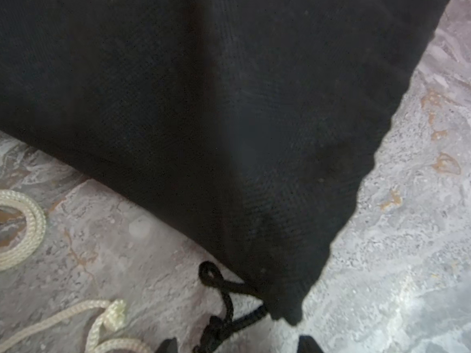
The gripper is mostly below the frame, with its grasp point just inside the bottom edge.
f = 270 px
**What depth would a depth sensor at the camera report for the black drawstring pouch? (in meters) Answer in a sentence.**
That's 0.075 m.

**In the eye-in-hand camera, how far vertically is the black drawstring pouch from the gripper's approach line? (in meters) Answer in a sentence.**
The black drawstring pouch is 0.080 m up.

